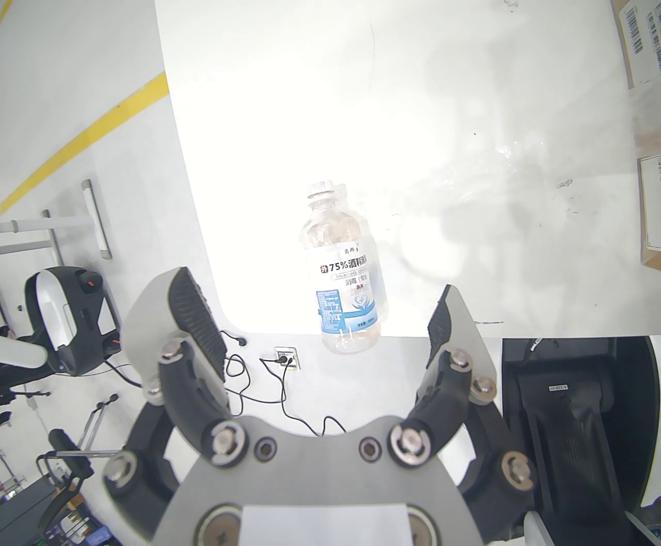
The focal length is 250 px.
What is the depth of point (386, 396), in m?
1.005
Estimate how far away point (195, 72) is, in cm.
30.6
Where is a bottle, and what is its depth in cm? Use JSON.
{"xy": [333, 245], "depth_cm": 23.9}
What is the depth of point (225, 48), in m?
0.284
